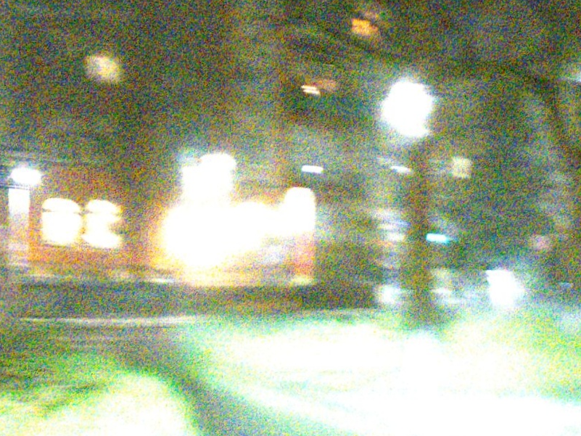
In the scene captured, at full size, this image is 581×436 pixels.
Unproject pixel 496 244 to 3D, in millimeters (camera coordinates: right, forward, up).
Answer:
(12031, 67864, -1466)

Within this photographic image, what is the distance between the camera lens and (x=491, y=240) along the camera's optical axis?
68830 mm

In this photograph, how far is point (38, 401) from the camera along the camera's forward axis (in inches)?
321

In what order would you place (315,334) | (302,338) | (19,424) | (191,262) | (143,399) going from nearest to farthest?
(19,424) < (143,399) < (302,338) < (315,334) < (191,262)

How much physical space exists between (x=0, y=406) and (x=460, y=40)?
538 centimetres

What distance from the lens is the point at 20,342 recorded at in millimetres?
11157

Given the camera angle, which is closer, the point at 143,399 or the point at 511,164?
the point at 143,399

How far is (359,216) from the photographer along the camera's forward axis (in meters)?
67.9

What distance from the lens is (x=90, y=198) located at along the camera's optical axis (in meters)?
61.7

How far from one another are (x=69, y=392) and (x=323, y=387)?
3.64 metres

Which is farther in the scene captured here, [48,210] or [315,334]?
[48,210]

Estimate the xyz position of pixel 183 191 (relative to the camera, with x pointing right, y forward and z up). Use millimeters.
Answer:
(-5365, 60537, 1228)

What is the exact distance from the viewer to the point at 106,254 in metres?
61.5

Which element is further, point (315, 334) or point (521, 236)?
point (521, 236)

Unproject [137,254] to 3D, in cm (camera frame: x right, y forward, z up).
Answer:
(-735, 5776, -169)

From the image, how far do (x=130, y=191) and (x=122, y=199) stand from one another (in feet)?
2.33

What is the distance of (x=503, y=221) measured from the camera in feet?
221

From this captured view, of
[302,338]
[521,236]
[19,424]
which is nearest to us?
[19,424]

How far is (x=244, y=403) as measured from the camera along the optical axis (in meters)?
12.2

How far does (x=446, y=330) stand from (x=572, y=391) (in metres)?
3.04

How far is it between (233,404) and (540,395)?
3357 mm

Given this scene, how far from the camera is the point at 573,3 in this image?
52.8ft

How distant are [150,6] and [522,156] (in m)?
58.3
